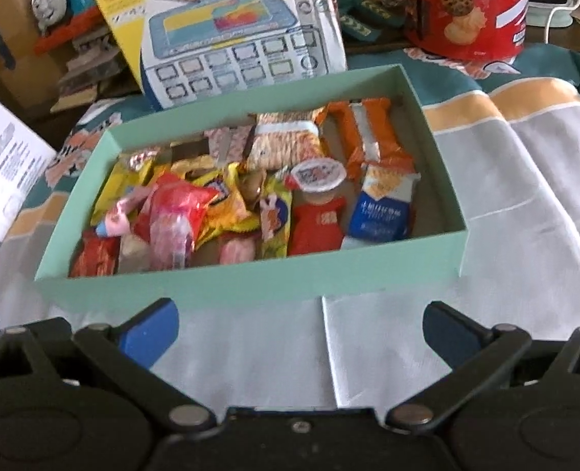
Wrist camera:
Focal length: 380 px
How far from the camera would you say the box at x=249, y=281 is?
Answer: about 27.8 centimeters
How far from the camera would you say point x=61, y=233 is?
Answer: about 35.2 centimeters
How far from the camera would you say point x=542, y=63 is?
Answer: about 41.1 centimeters
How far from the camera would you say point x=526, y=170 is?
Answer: about 31.4 centimeters
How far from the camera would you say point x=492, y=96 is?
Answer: about 38.7 centimeters
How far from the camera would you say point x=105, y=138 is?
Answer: about 44.2 centimeters
